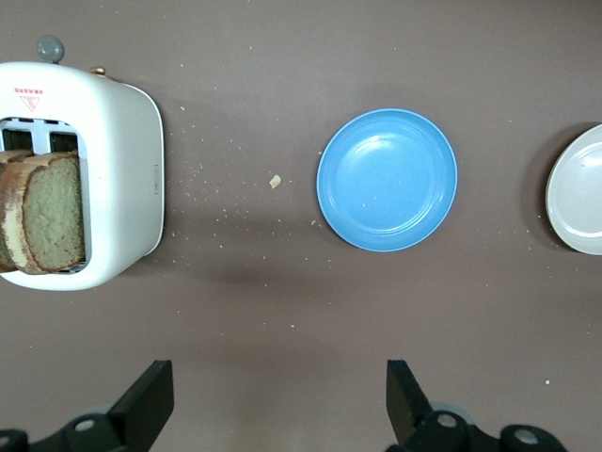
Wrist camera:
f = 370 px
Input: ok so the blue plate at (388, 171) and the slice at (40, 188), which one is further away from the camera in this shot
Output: blue plate
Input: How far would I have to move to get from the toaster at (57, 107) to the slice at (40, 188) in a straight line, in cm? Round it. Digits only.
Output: 8
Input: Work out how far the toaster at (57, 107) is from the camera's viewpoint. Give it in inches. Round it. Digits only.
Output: 13
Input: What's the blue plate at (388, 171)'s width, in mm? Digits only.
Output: 198
